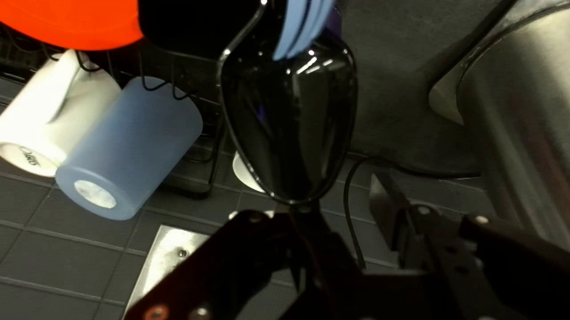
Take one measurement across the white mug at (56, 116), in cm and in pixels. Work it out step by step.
Physical size ≈ 6.7 cm
Opposite edges: (22, 89), (82, 137)
Size in the image = √((82 - 22)² + (137 - 89)²) = 77 px
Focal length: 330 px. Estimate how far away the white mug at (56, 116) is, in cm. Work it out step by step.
Depth = focal length · physical size / size in the image = 330 · 6.7 / 77 = 28.7 cm
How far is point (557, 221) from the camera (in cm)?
20.4
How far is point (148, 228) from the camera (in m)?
0.337
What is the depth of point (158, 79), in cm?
31.2
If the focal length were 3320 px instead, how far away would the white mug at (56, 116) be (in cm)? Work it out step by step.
Depth = focal length · physical size / size in the image = 3320 · 6.7 / 77 = 288.9 cm
